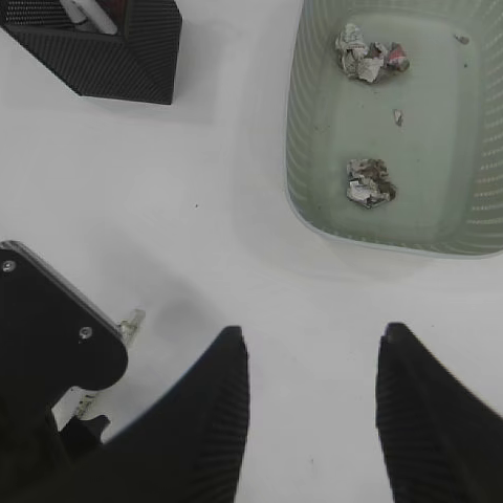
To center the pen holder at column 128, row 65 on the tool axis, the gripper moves 11.0 centimetres left and 3.4 centimetres up.
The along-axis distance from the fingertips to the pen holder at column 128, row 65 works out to 24.3 centimetres.
